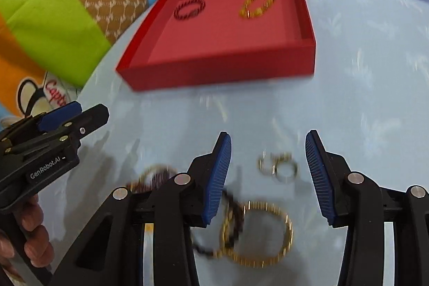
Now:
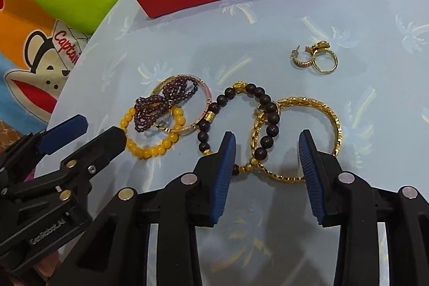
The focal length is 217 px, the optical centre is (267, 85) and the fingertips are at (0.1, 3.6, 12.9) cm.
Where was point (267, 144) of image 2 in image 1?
[234, 238]
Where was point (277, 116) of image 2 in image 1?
[241, 219]
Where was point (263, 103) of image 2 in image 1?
[232, 206]
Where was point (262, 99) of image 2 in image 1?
[231, 201]
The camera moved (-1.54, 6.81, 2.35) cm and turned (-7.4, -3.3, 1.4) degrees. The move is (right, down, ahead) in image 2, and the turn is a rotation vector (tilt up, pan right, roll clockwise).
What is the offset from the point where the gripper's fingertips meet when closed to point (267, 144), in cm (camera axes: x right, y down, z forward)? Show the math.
Same point in image 1: (234, 238)
Lens distortion: too large to triangulate
Depth by eye ≈ 13.3 cm
Right of the camera ≈ 0.0 cm
Down from the camera ≈ 3.8 cm
From the fingertips = (right, down, depth) − fingertips = (0.0, 3.8, 13.3) − (0.1, 3.6, 12.9) = (-0.1, 0.2, 0.4) cm
Would closing now pinch that exact spot? yes
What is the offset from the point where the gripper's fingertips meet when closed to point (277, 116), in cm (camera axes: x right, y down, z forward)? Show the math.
Same point in image 1: (241, 219)
Lens distortion: too large to triangulate
Depth by eye ≈ 14.0 cm
Right of the camera = (x − centre x) × depth / focal length = (277 − 267) × 14.0 / 217 = 0.6 cm
Down from the camera = (y − centre y) × depth / focal length = (116 − 85) × 14.0 / 217 = 2.0 cm
From the fingertips = (right, down, depth) − fingertips = (0.6, 2.0, 14.0) − (0.1, 3.6, 12.9) = (0.5, -1.6, 1.1) cm
Would closing now pinch that exact spot? maybe
